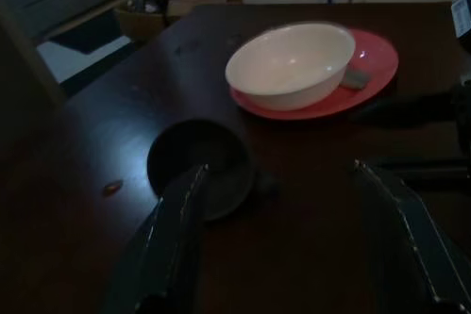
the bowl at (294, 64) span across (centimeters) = 15
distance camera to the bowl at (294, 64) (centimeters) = 50
